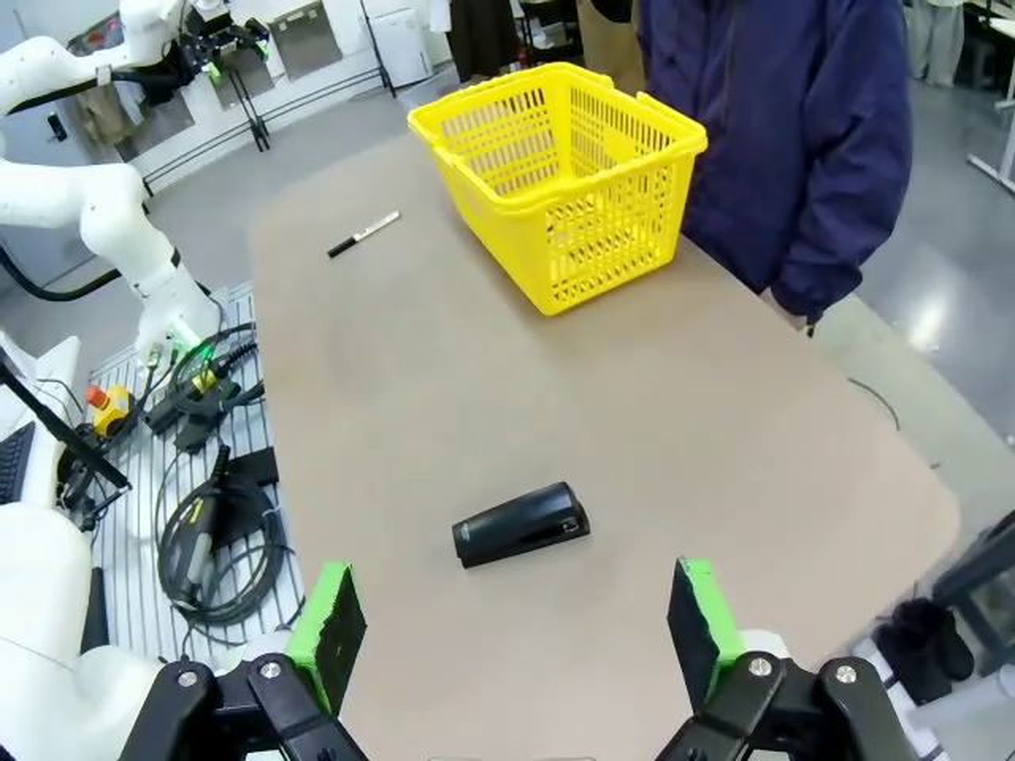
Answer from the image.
1. Tell me the distance from the viewpoint to the basket at pixel 555,159. A rough figure will do.
34 in
2. Straight-line distance, the basket at pixel 555,159 to the black stapler at pixel 522,528? A rough figure will do.
24 in
3. longest dimension the black stapler at pixel 522,528
A rough figure will do.
4 in
4. Tell me the distance from the camera to the black stapler at pixel 522,528. A rough figure will do.
19 in
